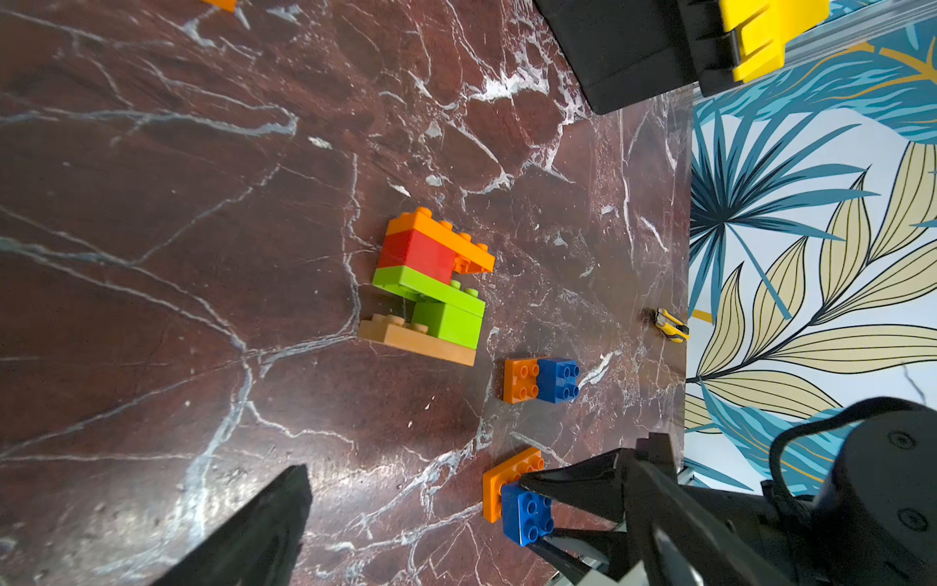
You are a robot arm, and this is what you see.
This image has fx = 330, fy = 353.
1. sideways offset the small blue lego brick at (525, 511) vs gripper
That's 4.1 cm to the right.
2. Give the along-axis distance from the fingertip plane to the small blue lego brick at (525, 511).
The small blue lego brick at (525, 511) is 7.7 cm ahead.
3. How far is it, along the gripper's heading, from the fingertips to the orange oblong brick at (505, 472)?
Roughly 10.7 cm ahead of the tips.
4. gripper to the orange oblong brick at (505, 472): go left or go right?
Right, judging by the image.
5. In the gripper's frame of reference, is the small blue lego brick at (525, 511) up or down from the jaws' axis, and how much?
Around 14.3 cm down, I think.
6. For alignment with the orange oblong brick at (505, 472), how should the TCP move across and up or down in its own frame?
To line the gripper up with the orange oblong brick at (505, 472) in its own frame, it should move 3.1 cm to the right and 14.5 cm down.
